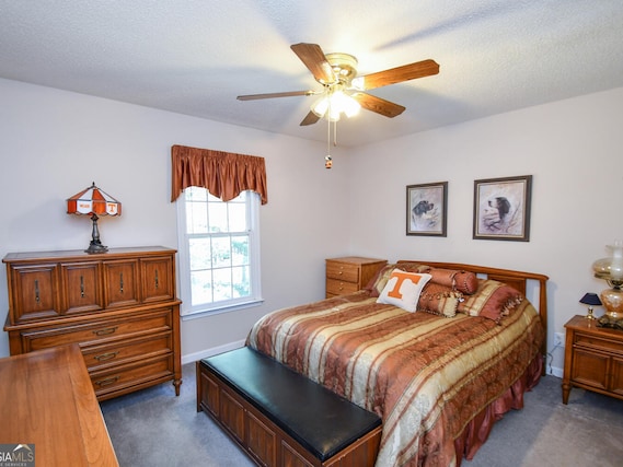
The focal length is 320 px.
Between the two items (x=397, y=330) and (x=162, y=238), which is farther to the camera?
(x=162, y=238)

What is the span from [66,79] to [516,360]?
4.04 m

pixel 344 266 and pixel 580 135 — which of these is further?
pixel 344 266

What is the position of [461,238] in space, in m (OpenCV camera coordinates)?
(1.69, 0.06, 3.59)

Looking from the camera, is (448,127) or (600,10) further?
(448,127)

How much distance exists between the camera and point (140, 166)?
3.05 m

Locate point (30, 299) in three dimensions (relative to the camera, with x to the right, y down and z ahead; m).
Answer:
(-1.89, 0.44, 2.18)

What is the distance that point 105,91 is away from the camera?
105 inches

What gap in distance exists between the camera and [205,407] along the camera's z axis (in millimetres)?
2486

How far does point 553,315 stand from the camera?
9.86 feet

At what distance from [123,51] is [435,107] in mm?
2552

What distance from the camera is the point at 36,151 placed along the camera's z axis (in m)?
2.58

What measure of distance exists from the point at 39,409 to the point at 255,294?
2764 mm

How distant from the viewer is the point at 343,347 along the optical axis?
83.2 inches

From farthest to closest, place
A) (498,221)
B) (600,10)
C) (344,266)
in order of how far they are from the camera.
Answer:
(344,266)
(498,221)
(600,10)

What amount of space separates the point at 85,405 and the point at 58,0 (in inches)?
72.6

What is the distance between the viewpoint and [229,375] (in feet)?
7.26

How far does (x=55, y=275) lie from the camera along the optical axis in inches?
88.8

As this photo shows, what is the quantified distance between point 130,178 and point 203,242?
93 cm

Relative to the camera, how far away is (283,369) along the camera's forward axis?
2.30 metres

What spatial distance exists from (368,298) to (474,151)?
195 cm

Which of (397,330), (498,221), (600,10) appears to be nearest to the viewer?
(600,10)

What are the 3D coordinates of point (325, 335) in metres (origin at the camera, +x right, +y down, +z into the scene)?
(0.10, 0.72, 2.27)
